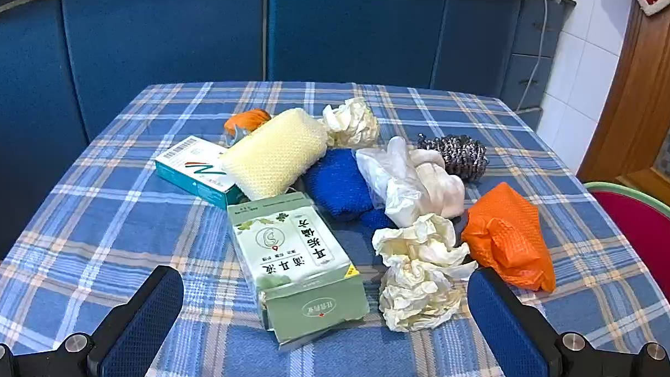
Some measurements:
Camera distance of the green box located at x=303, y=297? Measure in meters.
Roughly 0.169 m.
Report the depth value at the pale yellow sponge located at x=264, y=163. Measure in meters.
Roughly 0.249 m.
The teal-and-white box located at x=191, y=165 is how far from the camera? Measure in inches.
Roughly 10.7 in.
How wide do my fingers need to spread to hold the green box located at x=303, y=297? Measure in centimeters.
Roughly 5.8 cm.
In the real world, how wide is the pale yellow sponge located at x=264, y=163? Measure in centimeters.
Roughly 5.1 cm.
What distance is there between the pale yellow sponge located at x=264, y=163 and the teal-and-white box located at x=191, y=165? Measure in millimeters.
Roughly 72 mm.
